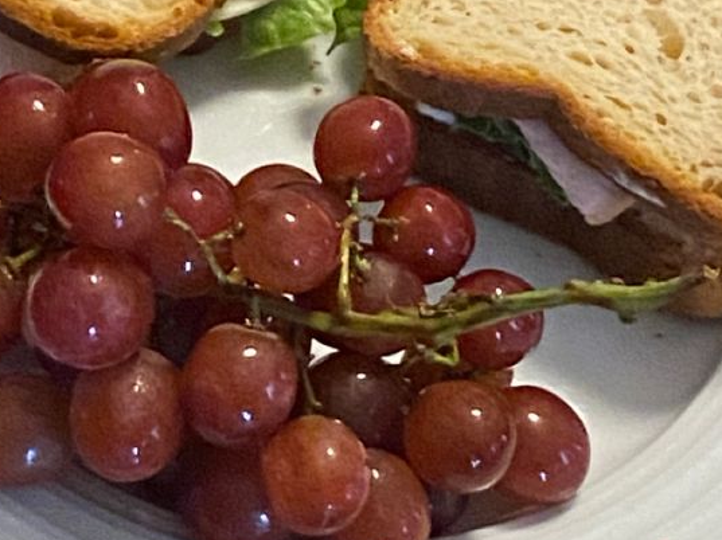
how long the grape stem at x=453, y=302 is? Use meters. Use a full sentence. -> The longest measurement of the grape stem at x=453, y=302 is around 0.089 m.
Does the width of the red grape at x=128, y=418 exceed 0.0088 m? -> yes
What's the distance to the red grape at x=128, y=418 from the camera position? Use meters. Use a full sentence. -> The range from the camera to the red grape at x=128, y=418 is 0.431 m.
